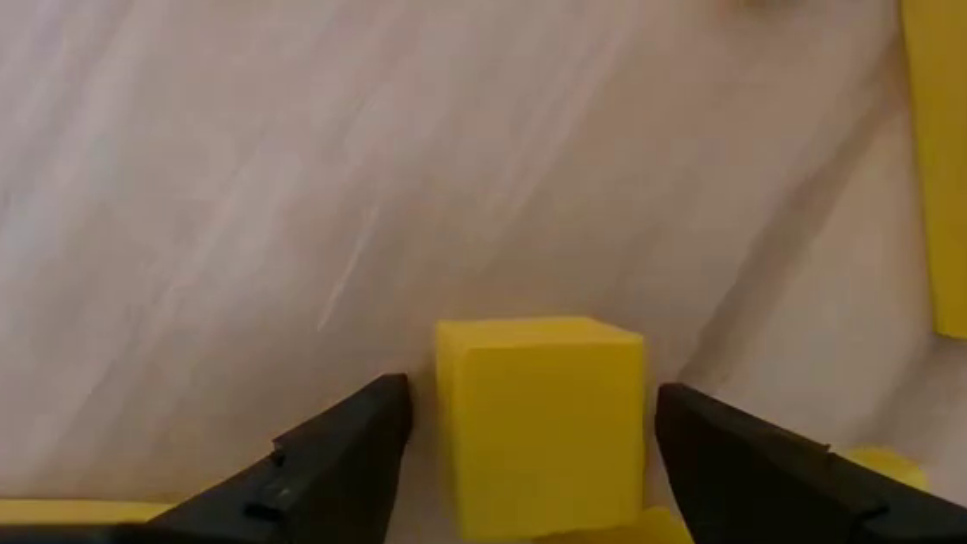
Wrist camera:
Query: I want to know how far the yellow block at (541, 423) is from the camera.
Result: That's 8.1 centimetres.
